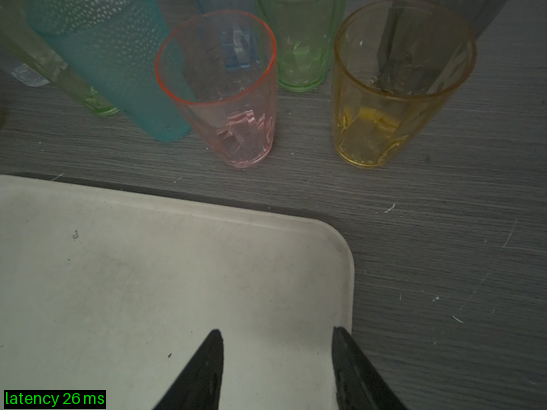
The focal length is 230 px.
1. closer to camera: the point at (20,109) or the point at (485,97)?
the point at (485,97)
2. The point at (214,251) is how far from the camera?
204 mm
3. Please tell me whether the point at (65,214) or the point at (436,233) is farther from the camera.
the point at (65,214)
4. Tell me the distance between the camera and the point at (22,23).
184 mm
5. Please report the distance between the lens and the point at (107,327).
194 mm
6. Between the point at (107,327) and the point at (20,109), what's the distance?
300 mm
